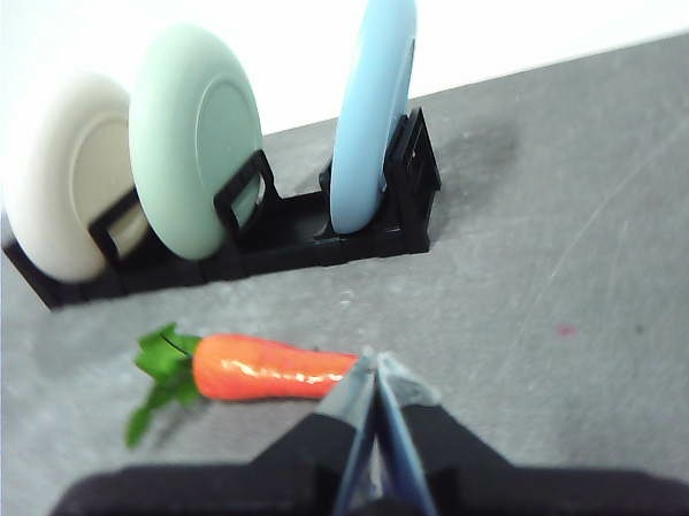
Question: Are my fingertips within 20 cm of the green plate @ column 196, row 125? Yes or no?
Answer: no

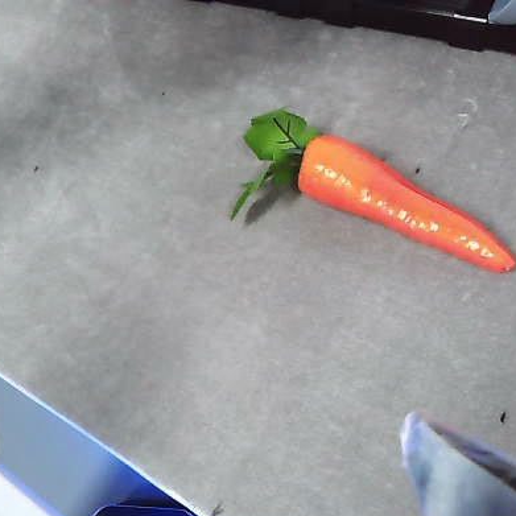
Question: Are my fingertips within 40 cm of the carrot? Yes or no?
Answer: yes

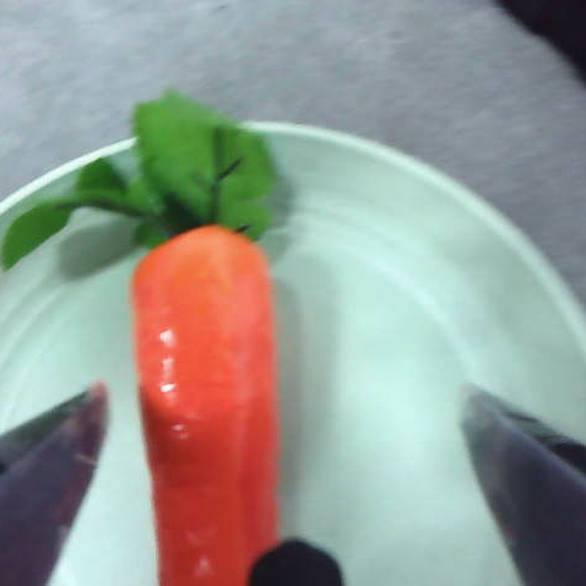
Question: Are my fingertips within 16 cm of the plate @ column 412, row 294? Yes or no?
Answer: yes

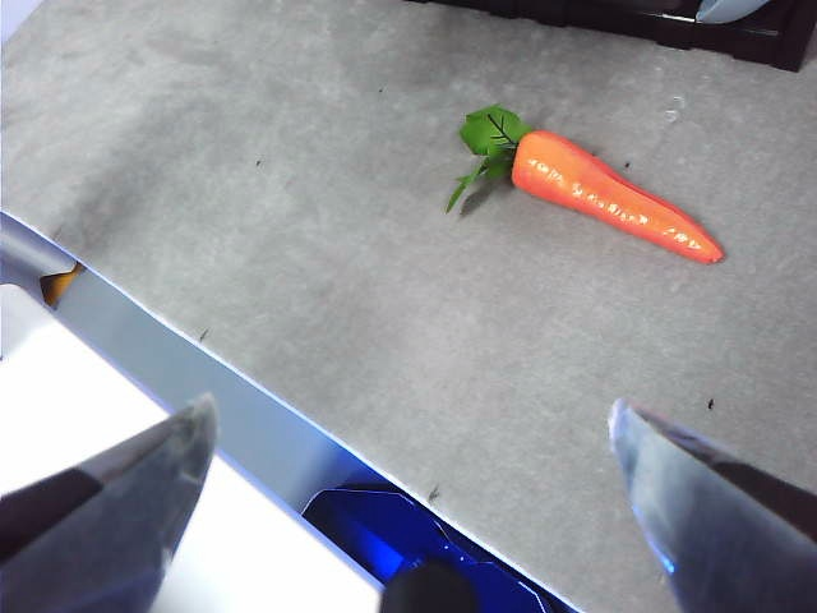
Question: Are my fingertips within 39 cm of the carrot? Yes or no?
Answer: yes

